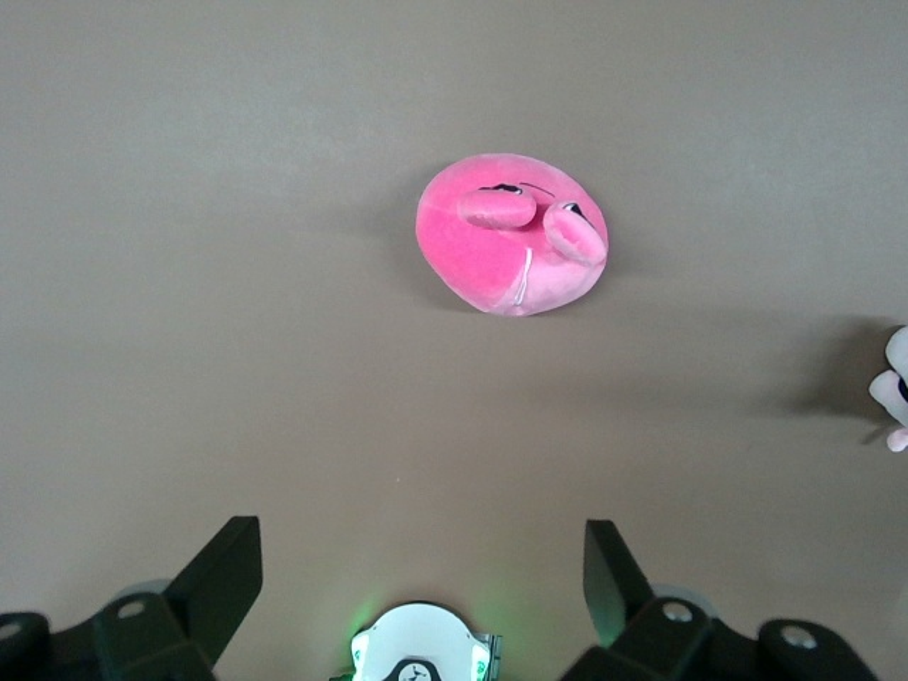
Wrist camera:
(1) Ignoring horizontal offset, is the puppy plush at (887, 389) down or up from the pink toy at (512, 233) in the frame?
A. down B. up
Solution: A
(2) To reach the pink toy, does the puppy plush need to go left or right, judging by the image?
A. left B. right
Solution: A
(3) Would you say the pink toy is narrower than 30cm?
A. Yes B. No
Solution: A
